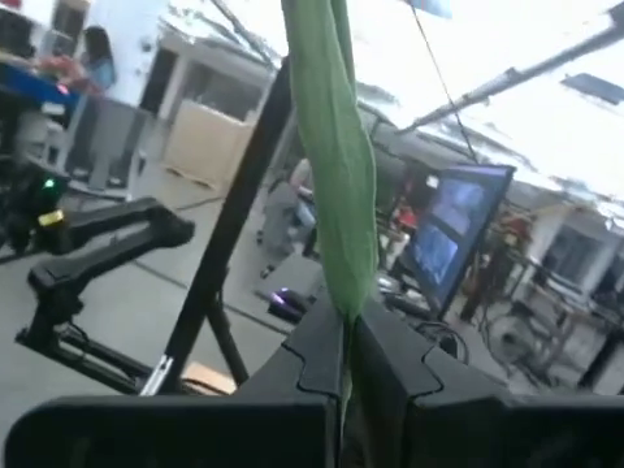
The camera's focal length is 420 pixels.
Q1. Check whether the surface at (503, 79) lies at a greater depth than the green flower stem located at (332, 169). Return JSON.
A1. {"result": true}

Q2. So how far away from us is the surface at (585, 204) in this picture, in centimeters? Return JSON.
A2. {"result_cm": 425.9}

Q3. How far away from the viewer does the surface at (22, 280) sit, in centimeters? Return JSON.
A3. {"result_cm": 228.5}

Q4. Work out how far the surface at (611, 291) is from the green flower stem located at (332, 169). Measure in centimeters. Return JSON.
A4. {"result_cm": 520.2}

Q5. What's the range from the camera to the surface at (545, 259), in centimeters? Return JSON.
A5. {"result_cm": 446.4}

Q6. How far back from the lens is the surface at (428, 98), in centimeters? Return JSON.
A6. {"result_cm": 386.5}

